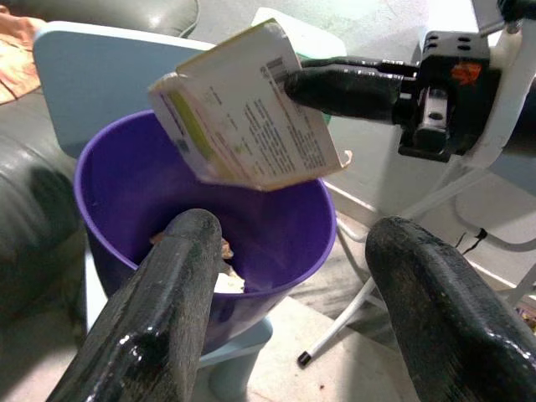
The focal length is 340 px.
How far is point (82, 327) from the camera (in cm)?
81.5
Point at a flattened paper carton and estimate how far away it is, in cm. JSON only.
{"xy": [248, 130], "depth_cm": 24.6}
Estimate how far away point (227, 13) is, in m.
1.089
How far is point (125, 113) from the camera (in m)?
0.486
